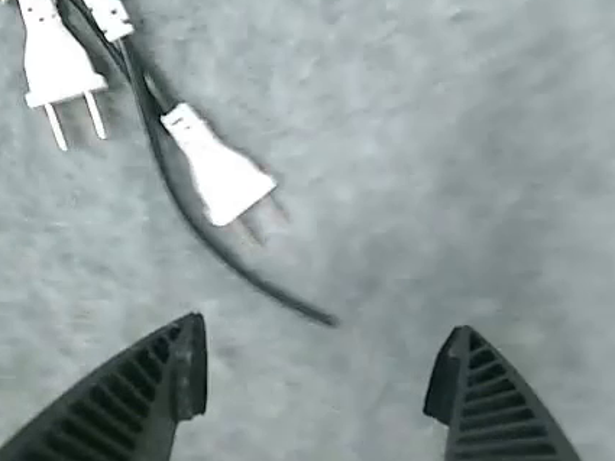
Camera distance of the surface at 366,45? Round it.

0.23 m

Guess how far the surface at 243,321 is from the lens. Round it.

0.23 m

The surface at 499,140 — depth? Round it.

0.25 m

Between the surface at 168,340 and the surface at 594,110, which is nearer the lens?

the surface at 168,340

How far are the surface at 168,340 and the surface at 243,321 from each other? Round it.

0.12 m

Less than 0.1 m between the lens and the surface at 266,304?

no

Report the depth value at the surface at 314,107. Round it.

0.23 m

